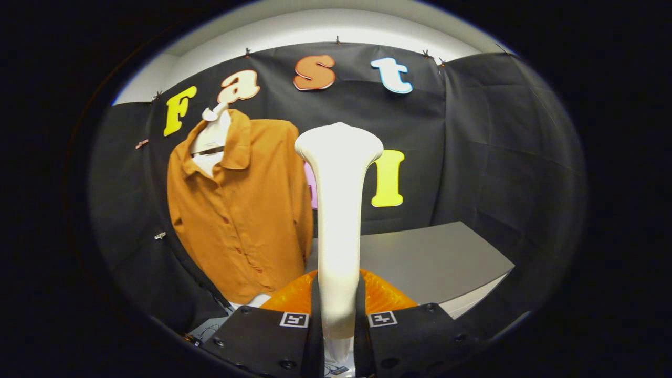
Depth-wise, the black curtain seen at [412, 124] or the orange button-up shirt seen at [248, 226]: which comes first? the orange button-up shirt
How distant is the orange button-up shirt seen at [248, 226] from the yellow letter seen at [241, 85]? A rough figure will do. about 77 cm
